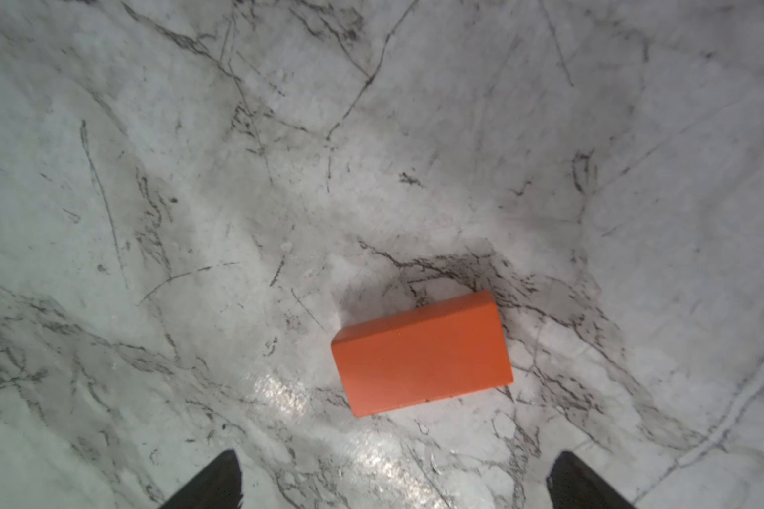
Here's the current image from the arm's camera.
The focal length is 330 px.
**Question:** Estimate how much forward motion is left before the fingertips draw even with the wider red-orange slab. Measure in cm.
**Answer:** about 3.1 cm

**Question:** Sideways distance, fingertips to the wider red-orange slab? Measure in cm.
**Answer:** 1.3 cm right

